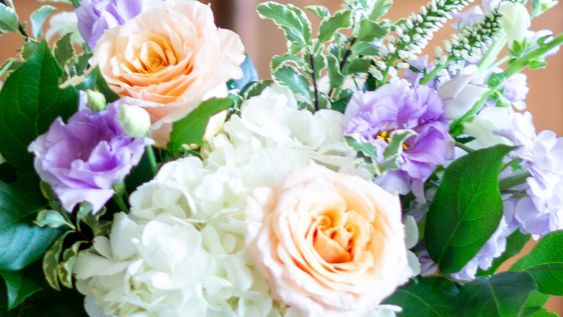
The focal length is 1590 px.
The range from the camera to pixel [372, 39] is 34.6 inches.
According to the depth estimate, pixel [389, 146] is 33.1 inches from the camera.
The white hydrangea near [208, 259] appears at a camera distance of 32.9 inches.
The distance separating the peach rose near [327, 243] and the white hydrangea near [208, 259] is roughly 2.5 inches.
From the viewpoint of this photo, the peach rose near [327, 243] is 32.2 inches away.
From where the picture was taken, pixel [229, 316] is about 33.1 inches away.
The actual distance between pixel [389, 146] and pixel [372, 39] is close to 2.8 inches.
